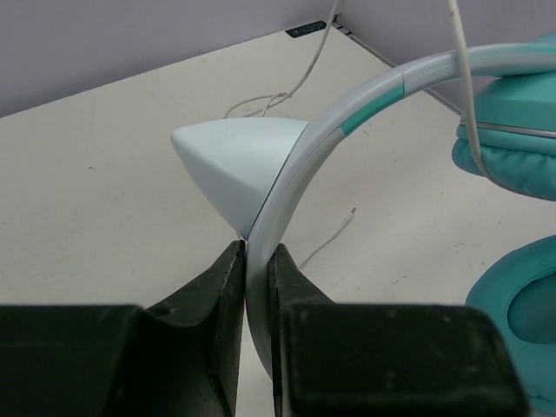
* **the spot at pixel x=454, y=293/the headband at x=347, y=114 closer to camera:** headband at x=347, y=114
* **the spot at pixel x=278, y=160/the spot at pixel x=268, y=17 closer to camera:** spot at pixel x=278, y=160
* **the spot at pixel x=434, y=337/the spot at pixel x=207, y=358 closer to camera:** spot at pixel x=434, y=337
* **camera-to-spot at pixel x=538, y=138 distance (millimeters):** 112
